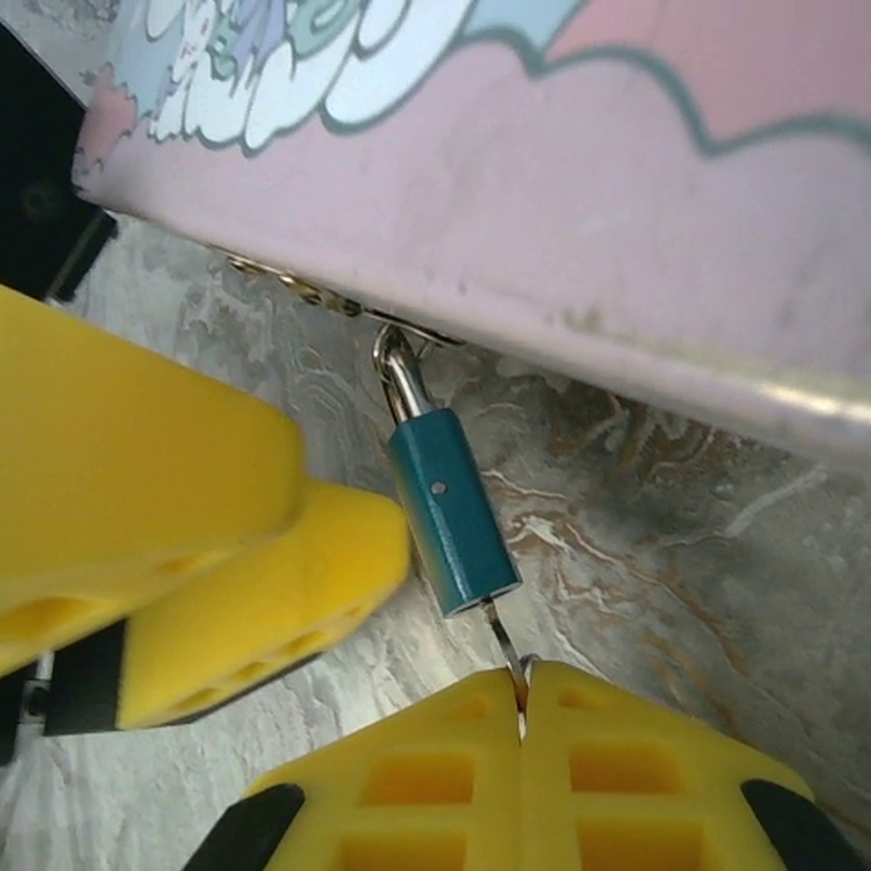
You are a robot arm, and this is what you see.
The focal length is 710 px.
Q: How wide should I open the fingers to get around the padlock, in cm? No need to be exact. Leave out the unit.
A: 1
